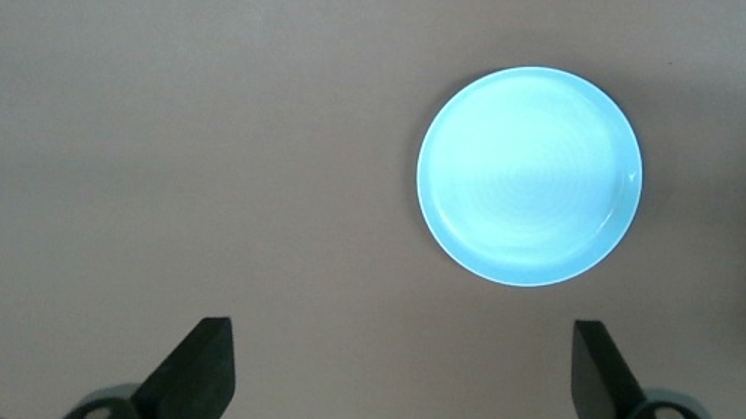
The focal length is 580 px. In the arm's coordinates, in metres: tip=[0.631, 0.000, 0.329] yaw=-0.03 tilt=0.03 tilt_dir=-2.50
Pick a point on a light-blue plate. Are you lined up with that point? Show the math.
Light-blue plate: at (531, 174)
Spot straight below the gripper: (435, 167)
Gap right in the image ≈ 0.080 m
Gap up in the image ≈ -0.009 m
Image right, in the arm's axes = (cos(yaw), sin(yaw)) = (cos(-0.03), sin(-0.03)) = (1.000, -0.030)
Image up, in the arm's axes = (-sin(yaw), cos(yaw)) = (0.030, 1.000)
Move = gap right × image right + gap up × image up = 0.080 × (1.000, -0.030) + (-0.009) × (0.030, 1.000) = (0.080, -0.011) m
Target = tip + move = (0.631, 0.000) + (0.080, -0.011) = (0.711, -0.011) m
Distance to move = √(0.080² + (-0.011)²) = 0.081 m
Lined up (within 0.02 m)? 0.081 ≥ 0.02, so no
